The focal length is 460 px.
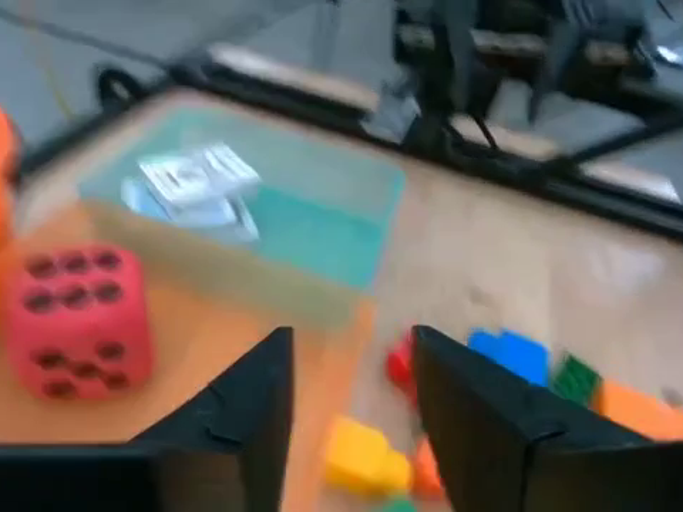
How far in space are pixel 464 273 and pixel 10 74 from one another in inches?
106.86

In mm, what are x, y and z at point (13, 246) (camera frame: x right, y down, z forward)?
(-231, -7, 307)

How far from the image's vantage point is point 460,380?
3.11 inches

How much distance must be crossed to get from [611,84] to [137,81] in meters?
0.528

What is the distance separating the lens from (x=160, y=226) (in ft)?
1.131

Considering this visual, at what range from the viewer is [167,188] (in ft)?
1.281

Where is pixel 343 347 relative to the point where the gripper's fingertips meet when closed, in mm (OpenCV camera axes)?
(-1, 54, 264)

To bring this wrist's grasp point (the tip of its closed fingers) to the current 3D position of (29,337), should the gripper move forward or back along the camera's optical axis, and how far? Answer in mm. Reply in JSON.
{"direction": "forward", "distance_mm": 136}

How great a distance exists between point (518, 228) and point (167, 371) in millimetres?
418

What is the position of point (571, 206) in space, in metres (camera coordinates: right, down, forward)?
(0.287, -0.061, 0.601)

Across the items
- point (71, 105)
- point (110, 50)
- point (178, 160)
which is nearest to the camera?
point (178, 160)

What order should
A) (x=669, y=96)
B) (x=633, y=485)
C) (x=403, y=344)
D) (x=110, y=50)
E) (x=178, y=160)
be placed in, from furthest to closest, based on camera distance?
(x=110, y=50), (x=669, y=96), (x=178, y=160), (x=403, y=344), (x=633, y=485)

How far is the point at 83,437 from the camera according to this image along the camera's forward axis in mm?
283

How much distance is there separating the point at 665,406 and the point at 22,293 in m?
0.447

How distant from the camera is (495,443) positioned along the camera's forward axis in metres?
0.069

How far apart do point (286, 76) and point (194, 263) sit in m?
0.459

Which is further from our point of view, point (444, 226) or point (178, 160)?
point (444, 226)

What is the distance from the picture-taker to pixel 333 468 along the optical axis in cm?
27.8

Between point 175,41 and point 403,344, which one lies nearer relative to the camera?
point 403,344

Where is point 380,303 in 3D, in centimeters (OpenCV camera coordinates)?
(3.5, 4.3, 42.2)

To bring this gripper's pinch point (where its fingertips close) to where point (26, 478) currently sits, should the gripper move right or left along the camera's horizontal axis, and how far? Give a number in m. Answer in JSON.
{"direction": "left", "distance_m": 0.026}

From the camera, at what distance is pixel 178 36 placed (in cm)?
290.6

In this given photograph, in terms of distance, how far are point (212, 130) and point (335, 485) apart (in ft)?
1.226

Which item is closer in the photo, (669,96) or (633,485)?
(633,485)

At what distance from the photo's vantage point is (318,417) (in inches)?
12.92

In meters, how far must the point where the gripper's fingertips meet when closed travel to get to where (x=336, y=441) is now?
0.200

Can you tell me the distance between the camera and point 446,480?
0.088 meters
